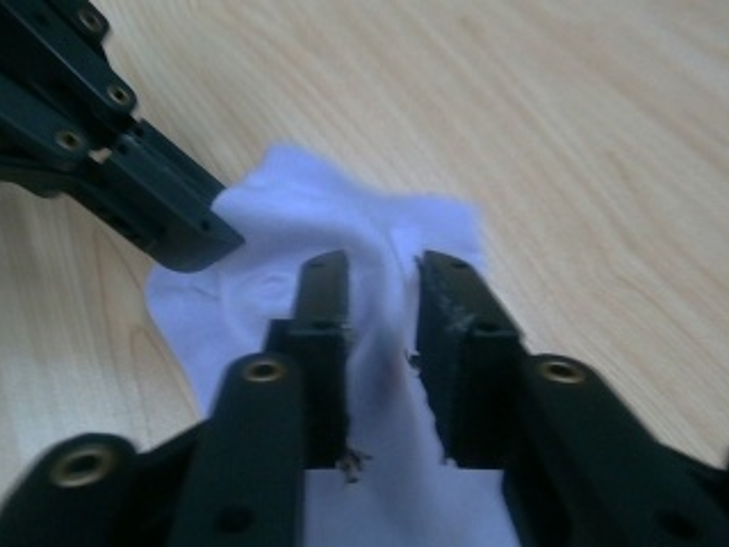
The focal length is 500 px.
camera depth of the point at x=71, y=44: 0.127 m
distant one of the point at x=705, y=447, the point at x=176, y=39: the point at x=176, y=39
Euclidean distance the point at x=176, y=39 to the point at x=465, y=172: 0.171 m
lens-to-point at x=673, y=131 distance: 0.256 m
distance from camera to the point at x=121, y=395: 0.165 m
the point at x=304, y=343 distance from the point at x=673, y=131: 0.257 m
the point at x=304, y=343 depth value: 0.074 m
